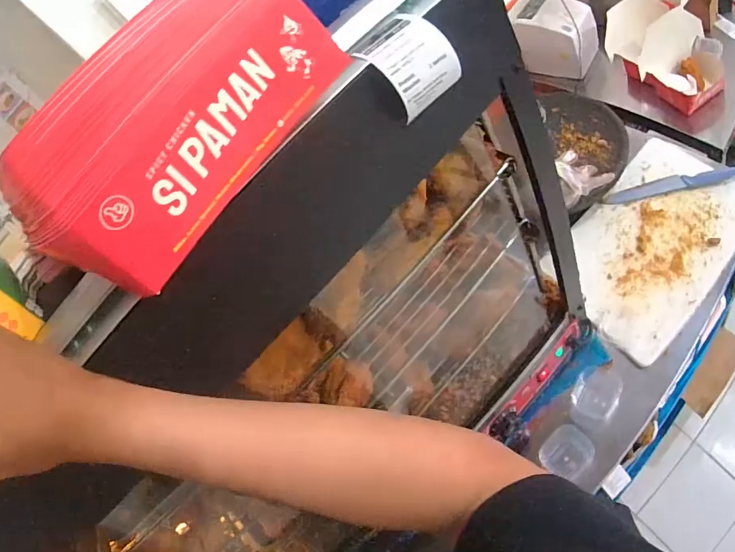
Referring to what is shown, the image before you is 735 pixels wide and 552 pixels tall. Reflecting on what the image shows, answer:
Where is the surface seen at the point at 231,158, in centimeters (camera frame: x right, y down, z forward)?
(-6.7, -6.0, 23.6)

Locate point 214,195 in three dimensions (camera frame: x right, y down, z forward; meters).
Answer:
(-0.076, -0.042, 0.237)

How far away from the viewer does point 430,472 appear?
0.266 m

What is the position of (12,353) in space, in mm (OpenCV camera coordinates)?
(-215, 46, 238)

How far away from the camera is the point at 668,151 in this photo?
908mm

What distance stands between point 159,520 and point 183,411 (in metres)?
0.312

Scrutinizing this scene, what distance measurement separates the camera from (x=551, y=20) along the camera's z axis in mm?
1062

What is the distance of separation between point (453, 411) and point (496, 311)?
16.4 cm

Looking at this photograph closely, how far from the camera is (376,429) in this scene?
274 millimetres

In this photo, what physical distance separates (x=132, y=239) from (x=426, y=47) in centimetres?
23.4

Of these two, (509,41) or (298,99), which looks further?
(509,41)

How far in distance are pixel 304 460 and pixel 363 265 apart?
0.246 metres

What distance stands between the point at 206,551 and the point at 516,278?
0.591 m

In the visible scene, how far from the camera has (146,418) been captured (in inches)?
9.83

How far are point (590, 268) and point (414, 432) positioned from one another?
712mm

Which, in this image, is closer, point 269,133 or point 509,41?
point 269,133

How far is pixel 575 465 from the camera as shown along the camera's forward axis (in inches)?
26.32

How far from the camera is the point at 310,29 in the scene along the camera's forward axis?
24.5cm

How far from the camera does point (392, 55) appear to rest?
311 mm

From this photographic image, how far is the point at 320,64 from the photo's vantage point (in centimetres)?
25.5
